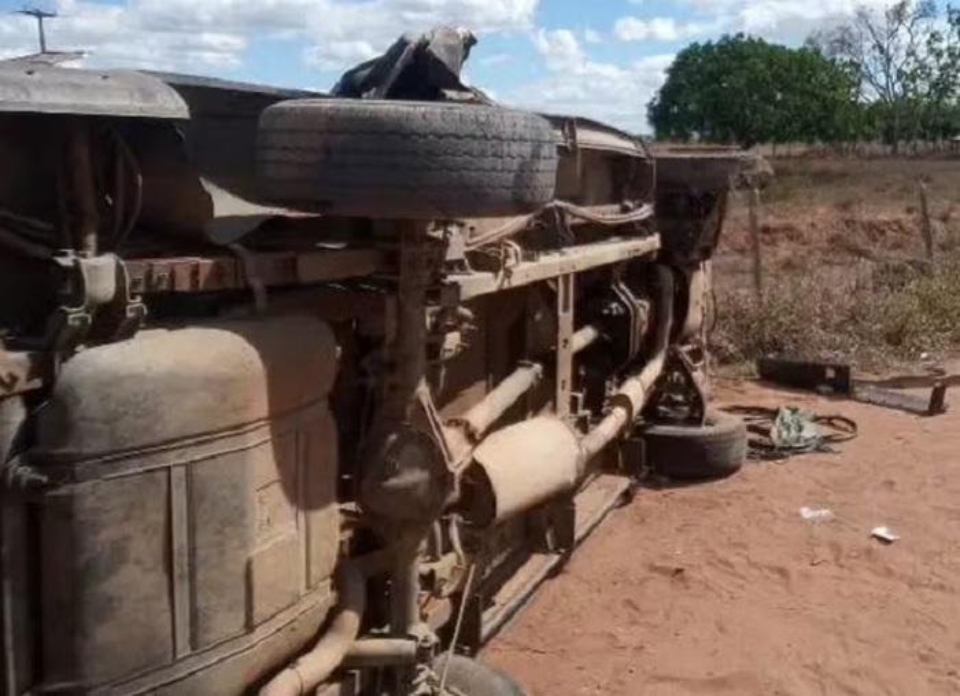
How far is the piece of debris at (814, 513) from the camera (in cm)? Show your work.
Opposite edges: (798, 512), (833, 515)
Actual size ≈ 21.1 cm
Size in the image = √((833 − 798)² + (515 − 512)²) = 35 px
Focal length ≈ 1370 px
Depth = focal length × actual size ÷ size in the image = 1370 × 21.1 ÷ 35 = 825.9 cm
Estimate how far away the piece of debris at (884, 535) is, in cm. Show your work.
Opposite edges: (872, 528), (896, 541)
Actual size ≈ 14.9 cm
Size in the image = √((896 − 872)² + (541 − 528)²) = 27 px
Depth = focal length × actual size ÷ size in the image = 1370 × 14.9 ÷ 27 = 756.0 cm
